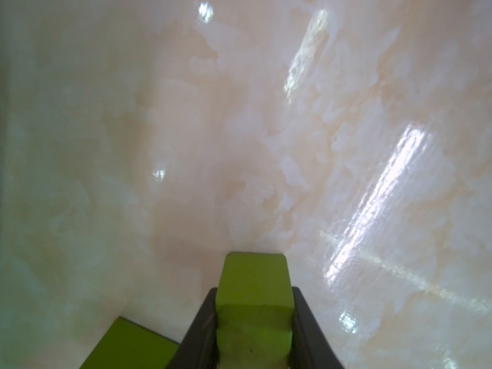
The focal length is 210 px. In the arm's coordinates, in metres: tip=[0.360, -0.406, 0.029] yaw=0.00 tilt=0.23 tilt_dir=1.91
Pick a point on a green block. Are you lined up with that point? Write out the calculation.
Green block: pixel (254, 295)
Spot straight below the gripper: (253, 297)
Gap right in the image ≈ 0.001 m
Gap up in the image ≈ 0.013 m
Image right, in the arm's axes = (cos(yaw), sin(yaw)) = (cos(0.00), sin(0.00)) = (1.000, 0.000)
Image up, in the arm's axes = (-sin(yaw), cos(yaw)) = (0.000, 1.000)
Move = gap right * image right + gap up * image up = 0.001 * (1.000, 0.000) + 0.013 * (0.000, 1.000) = (0.001, 0.013) m
Goal = tip + move = (0.360, -0.406) + (0.001, 0.013) = (0.361, -0.393) m
Distance to move = sqrt(0.001^2 + 0.013^2) = 0.013 m
Lined up (within 0.02 m)? 0.013 < 0.02, so yes
